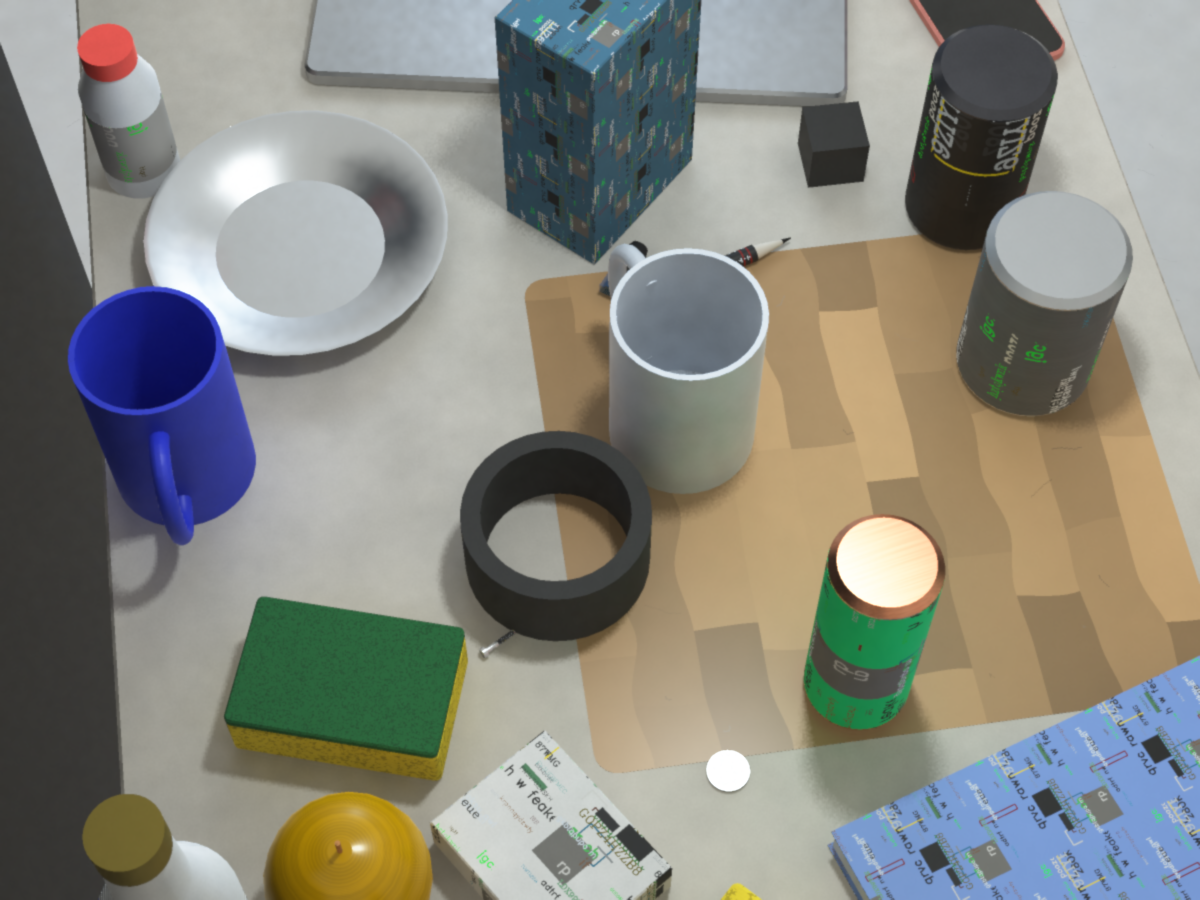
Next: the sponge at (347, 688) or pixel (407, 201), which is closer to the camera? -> The sponge at (347, 688)
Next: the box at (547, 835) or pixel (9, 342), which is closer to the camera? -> The box at (547, 835)
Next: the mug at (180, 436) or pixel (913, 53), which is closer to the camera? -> The mug at (180, 436)
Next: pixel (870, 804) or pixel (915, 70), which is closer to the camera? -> Pixel (870, 804)
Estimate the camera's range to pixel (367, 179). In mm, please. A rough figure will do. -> Around 1190 mm
